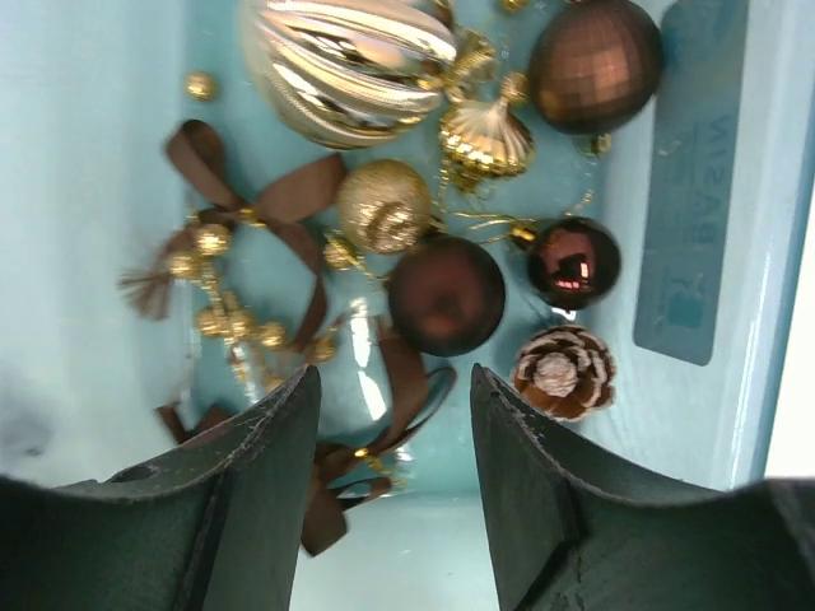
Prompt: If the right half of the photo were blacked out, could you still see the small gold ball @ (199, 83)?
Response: Yes

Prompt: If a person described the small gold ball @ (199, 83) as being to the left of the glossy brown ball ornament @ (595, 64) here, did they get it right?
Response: Yes

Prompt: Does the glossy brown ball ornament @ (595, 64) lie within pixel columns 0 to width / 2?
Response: No

